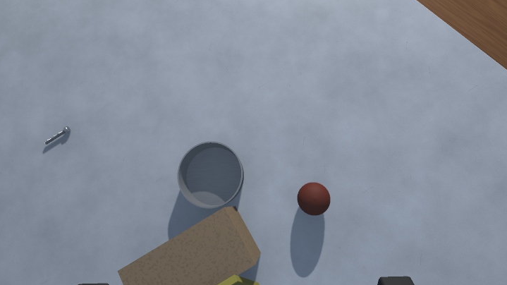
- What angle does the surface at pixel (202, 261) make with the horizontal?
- 0°
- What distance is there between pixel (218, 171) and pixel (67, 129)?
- 183 millimeters
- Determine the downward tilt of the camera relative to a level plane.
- 79°
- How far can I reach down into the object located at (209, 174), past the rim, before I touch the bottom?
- 23 millimeters
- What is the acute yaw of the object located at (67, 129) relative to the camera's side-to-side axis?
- 32°
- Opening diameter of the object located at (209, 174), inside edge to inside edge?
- 64 millimeters
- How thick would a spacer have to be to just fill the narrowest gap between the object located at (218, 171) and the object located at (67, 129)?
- 146 millimeters
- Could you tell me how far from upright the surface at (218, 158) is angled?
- 90°
